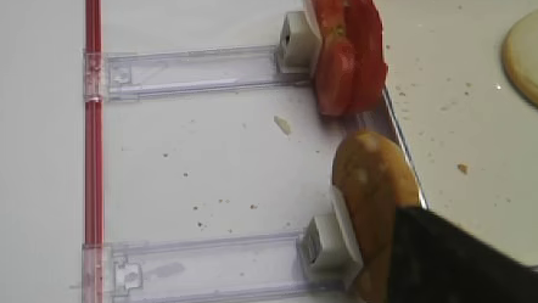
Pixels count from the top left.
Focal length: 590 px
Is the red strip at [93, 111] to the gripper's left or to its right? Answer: left
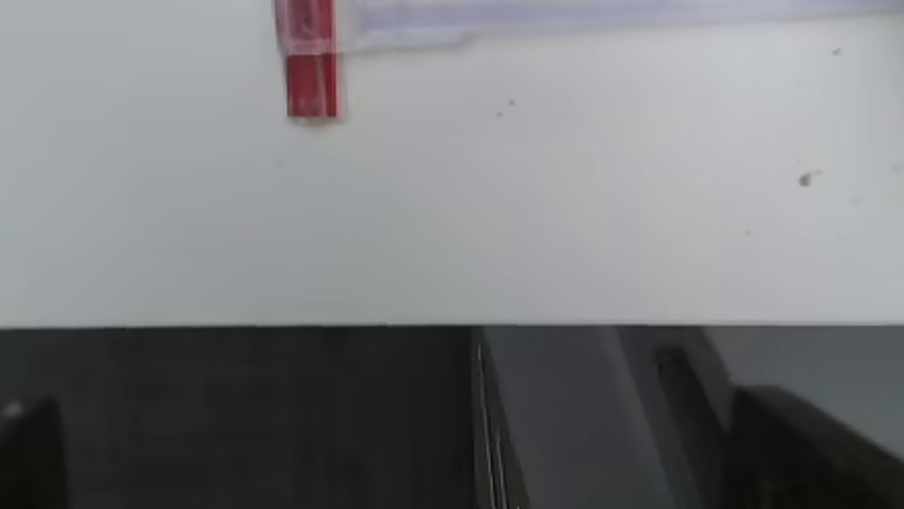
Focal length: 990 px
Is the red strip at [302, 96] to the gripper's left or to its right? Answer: left
